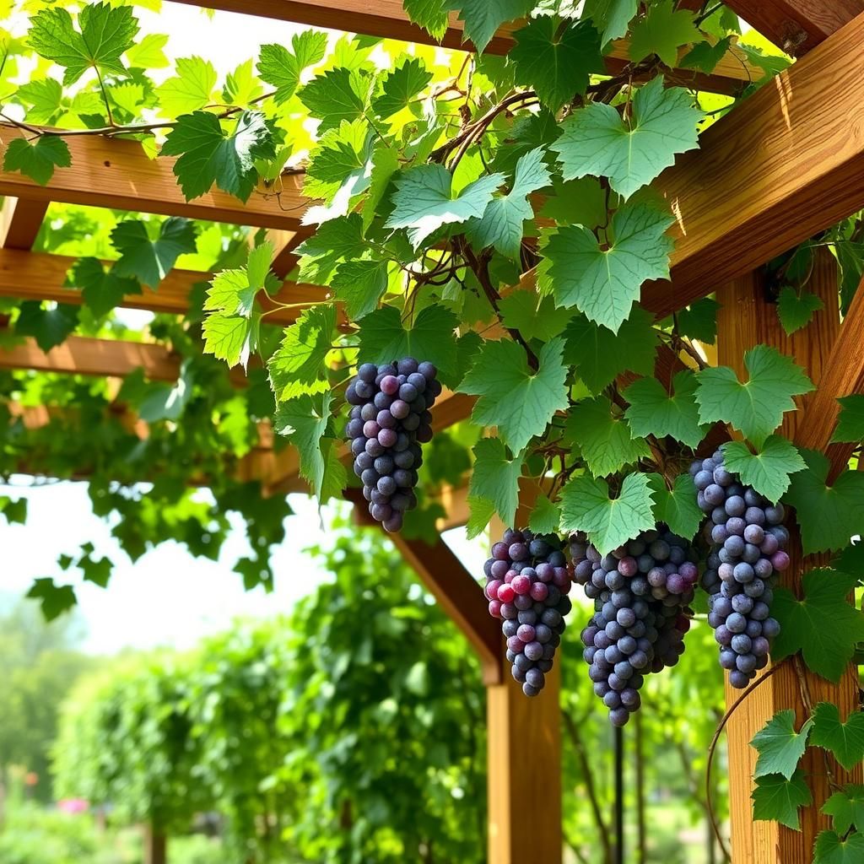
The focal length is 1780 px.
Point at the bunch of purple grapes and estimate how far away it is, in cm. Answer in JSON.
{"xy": [741, 566], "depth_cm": 150.3}
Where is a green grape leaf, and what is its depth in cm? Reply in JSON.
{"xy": [630, 140], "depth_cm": 150.2}
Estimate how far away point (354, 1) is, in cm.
172.8
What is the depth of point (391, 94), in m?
1.703
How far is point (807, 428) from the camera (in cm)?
164.7
